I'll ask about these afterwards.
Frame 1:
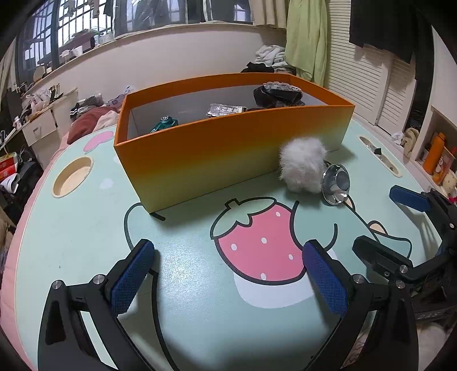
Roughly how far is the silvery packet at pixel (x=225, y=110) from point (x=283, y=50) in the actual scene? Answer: 1468mm
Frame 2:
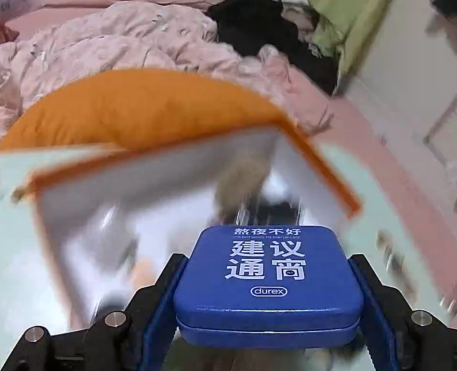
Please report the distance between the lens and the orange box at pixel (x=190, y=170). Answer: 255mm
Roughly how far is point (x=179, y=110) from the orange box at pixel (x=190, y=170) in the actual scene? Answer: 96mm
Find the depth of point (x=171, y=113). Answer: 313mm
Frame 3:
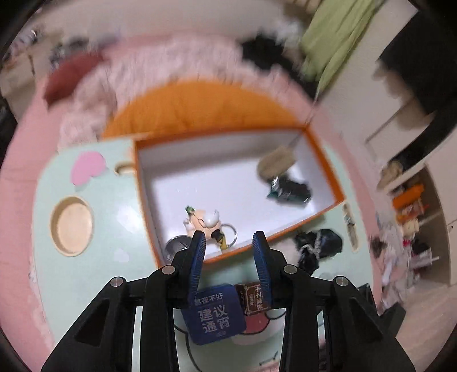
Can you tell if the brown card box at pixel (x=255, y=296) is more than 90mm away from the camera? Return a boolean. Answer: true
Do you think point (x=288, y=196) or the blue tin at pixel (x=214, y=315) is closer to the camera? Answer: the blue tin at pixel (x=214, y=315)
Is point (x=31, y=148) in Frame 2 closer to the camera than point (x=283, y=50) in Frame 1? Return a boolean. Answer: true
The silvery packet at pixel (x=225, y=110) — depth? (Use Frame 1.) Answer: 171mm
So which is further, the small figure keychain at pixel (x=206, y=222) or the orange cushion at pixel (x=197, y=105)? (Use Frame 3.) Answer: the orange cushion
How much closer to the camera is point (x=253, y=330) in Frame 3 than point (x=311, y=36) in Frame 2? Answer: 1041mm
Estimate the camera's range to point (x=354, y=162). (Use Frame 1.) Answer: 187mm
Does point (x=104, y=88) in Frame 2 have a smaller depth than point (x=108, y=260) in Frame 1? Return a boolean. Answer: false
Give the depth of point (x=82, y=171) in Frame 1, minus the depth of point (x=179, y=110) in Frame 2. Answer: -134mm
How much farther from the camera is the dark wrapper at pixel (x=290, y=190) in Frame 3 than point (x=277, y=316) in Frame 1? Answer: 155mm
